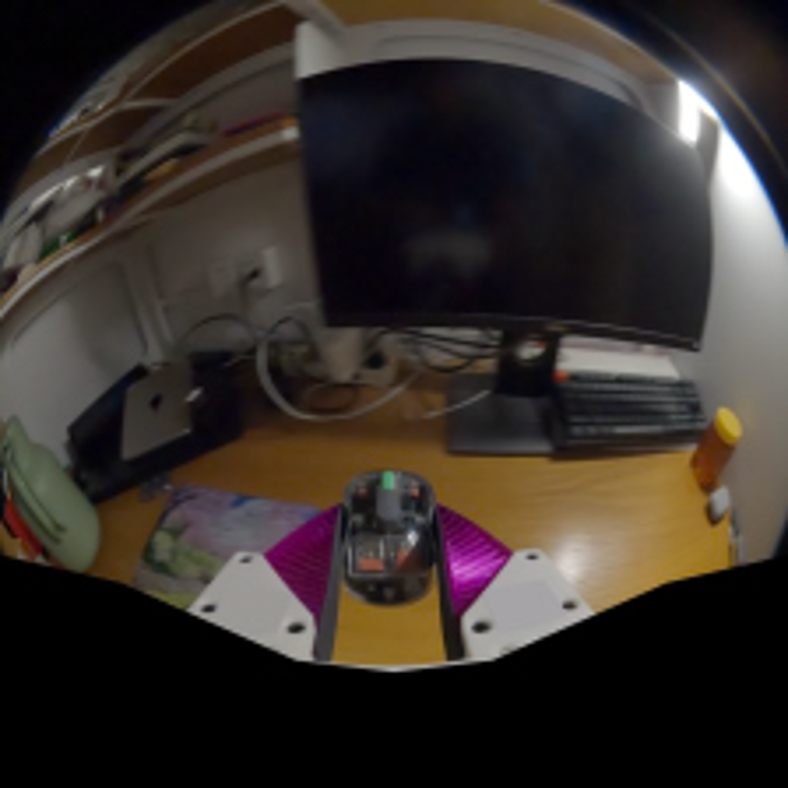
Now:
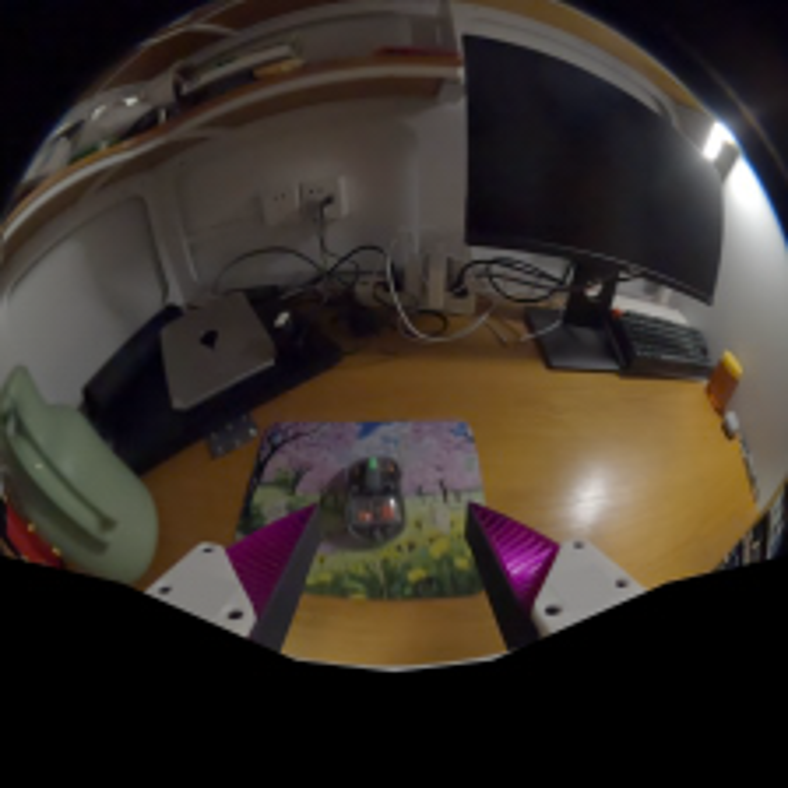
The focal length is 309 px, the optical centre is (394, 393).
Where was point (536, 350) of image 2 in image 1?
[443, 429]
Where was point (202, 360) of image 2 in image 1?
[145, 421]
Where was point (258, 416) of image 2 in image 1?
[175, 475]
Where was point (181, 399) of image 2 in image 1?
[127, 450]
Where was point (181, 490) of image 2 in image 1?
[120, 520]
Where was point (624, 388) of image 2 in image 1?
[551, 475]
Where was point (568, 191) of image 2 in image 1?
[434, 240]
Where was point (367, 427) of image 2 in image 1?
[240, 499]
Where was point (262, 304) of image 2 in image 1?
[206, 370]
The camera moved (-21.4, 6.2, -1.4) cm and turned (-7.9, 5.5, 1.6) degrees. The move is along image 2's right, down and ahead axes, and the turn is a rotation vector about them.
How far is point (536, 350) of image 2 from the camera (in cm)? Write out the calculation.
Same point in image 1: (443, 429)
Lens distortion: too large to triangulate
Estimated depth ≈ 49.2 cm
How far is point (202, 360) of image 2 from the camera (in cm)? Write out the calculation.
Same point in image 1: (145, 421)
Lens distortion: too large to triangulate
Estimated depth ≈ 40.7 cm
